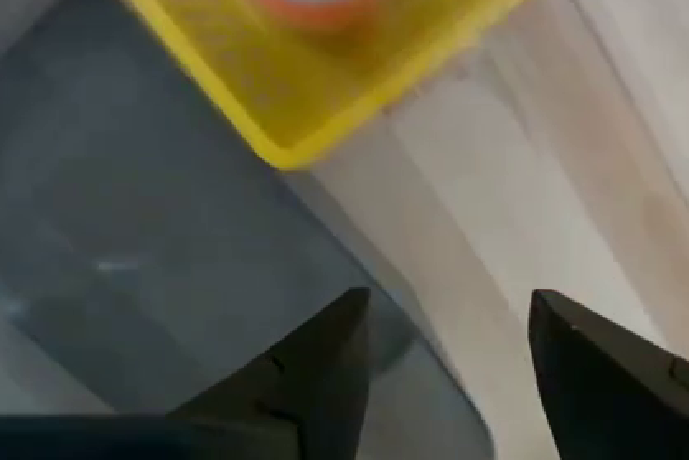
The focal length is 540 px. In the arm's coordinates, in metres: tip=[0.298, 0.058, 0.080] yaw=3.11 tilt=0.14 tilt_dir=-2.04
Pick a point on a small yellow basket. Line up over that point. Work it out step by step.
Small yellow basket: pixel (297, 84)
Where the gripper would land: (416, 209)
Offset right in the picture ≈ -0.039 m
Offset up in the picture ≈ 0.045 m
Picture right, in the arm's axes = (cos(yaw), sin(yaw)) = (cos(3.11), sin(3.11)) = (-1.000, 0.032)
Picture up, in the arm's axes = (-sin(yaw), cos(yaw)) = (-0.032, -1.000)
Move = offset right × picture right + offset up × picture up = -0.039 × (-1.000, 0.032) + 0.045 × (-0.032, -1.000) = (0.038, -0.046) m
New position = tip + move = (0.298, 0.058) + (0.038, -0.046) = (0.336, 0.012) m
Distance to move = √(0.038² + (-0.046)²) = 0.060 m
Lined up before the move (within 0.02 m)? 0.060 ≥ 0.02, so no
